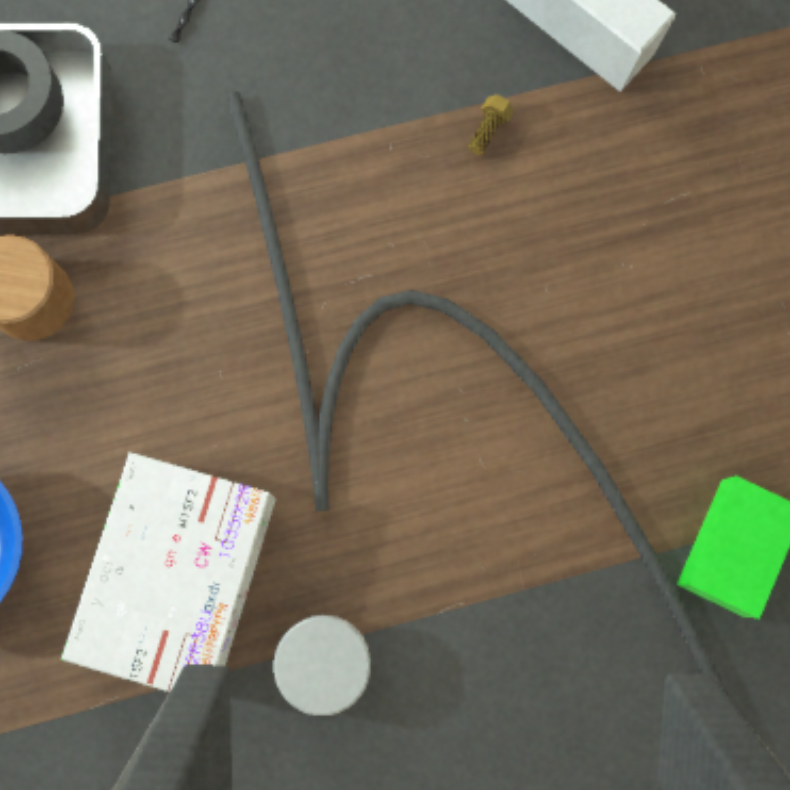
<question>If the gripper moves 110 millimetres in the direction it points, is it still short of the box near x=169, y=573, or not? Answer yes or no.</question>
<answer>yes</answer>
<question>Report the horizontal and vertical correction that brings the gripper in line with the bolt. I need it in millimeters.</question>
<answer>38 millimetres to the right and 142 millimetres up</answer>
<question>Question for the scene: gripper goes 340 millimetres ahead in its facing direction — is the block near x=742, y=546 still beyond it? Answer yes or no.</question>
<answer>no</answer>
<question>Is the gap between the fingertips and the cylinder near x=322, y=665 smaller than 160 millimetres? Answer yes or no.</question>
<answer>no</answer>
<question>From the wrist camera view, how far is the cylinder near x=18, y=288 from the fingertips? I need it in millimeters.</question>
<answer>319 millimetres</answer>
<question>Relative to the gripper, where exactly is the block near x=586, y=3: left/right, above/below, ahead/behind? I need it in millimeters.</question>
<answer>78 millimetres to the right, 190 millimetres up and 311 millimetres forward</answer>
